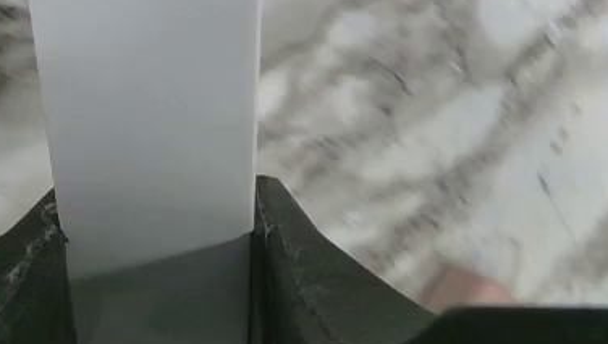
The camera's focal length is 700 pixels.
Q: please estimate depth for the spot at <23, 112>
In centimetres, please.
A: 20.1
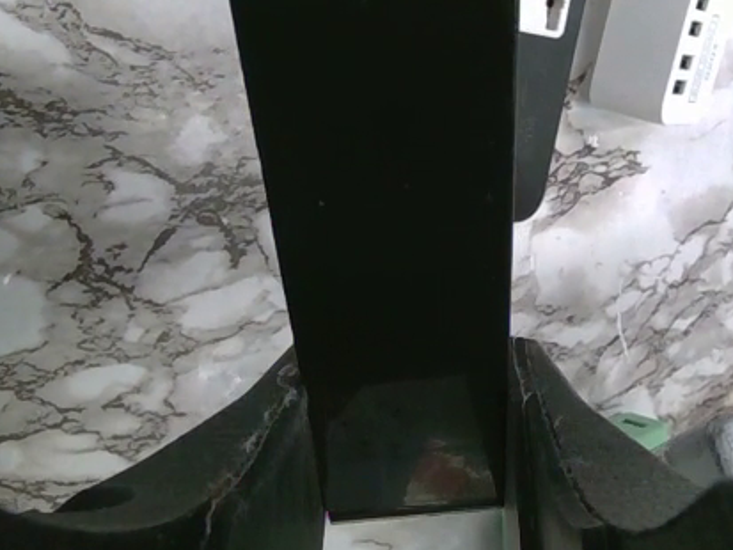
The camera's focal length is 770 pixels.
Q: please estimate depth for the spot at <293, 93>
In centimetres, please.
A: 8.9
